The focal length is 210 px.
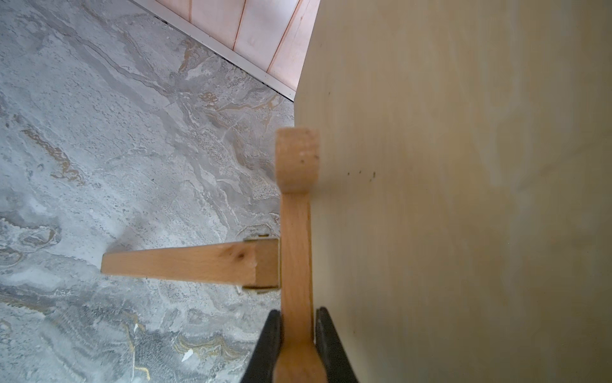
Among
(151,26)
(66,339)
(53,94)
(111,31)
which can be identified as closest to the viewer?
(66,339)

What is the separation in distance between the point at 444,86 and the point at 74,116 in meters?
0.35

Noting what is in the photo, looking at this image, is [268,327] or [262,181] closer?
[268,327]

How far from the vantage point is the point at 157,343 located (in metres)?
0.23

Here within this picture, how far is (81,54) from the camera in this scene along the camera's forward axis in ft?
0.83

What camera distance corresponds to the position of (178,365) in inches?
9.24

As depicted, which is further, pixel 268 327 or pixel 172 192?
pixel 172 192

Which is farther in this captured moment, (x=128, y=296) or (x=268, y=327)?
(x=128, y=296)

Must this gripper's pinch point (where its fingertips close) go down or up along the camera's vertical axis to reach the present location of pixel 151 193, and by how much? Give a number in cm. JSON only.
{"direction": "up", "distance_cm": 5.3}

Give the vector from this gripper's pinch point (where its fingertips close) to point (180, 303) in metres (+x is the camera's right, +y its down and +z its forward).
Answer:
(-0.139, 0.065, 0.152)

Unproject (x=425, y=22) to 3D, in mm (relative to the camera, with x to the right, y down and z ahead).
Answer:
(38, -49, 65)

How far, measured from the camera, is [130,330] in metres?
0.22

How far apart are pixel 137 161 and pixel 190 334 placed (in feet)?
0.65

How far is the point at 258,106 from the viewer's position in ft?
1.12

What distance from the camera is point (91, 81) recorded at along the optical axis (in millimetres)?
252

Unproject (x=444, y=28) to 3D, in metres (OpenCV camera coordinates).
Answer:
(0.040, -0.043, 0.059)

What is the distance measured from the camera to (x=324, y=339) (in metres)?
0.07

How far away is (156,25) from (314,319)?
1.314 ft

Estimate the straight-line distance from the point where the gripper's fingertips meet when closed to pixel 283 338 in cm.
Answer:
2.5

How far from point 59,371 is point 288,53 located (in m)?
0.45

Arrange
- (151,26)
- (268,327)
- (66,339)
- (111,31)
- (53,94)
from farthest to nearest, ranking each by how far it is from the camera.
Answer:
(151,26) → (111,31) → (53,94) → (66,339) → (268,327)

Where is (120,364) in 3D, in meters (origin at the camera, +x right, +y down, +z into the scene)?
(-0.181, 0.158, 0.215)

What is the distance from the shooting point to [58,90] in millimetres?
236

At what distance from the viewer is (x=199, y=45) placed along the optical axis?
31.8 cm

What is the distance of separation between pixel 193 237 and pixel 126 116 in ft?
0.52

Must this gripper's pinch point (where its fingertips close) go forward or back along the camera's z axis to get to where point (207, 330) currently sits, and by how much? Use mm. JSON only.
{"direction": "forward", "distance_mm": 158}

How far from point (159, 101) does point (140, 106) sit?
0.02 meters
